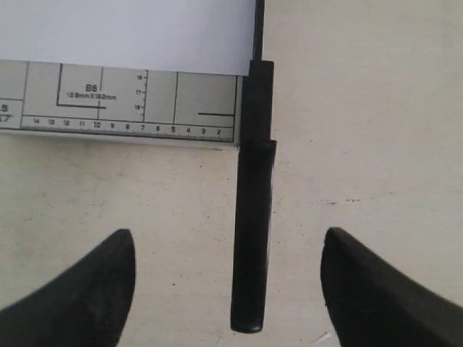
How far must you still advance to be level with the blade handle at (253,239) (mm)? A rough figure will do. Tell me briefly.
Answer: About 52 mm.
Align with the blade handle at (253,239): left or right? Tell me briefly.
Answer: Easy: right.
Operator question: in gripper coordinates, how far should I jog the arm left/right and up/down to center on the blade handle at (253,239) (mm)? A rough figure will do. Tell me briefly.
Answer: Move the gripper 13 mm right and 29 mm down.
